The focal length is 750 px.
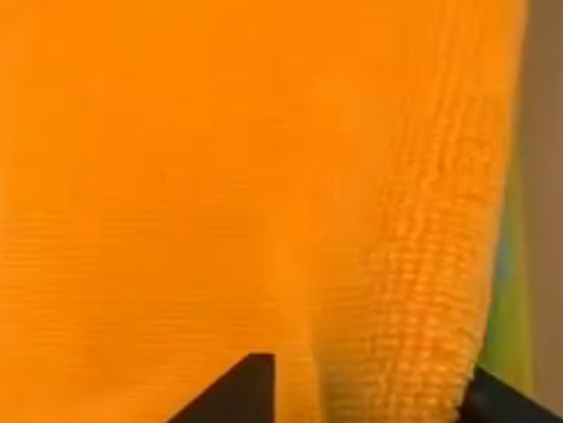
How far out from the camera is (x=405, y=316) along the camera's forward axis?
94 mm

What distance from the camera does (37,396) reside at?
0.519 feet

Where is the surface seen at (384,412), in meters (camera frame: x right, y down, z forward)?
(0.013, 0.025, 0.090)

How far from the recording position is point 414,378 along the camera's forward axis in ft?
0.298

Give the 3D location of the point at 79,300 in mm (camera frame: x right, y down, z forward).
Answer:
(-44, 19, 162)

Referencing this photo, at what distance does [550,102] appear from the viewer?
202mm

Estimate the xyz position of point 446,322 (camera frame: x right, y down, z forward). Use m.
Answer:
(0.021, 0.014, 0.093)

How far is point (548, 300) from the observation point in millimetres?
190

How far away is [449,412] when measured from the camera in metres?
0.088

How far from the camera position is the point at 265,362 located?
0.097m

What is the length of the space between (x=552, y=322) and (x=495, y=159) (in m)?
0.099

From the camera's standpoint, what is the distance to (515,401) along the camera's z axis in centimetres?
8.4

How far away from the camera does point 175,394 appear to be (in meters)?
0.150
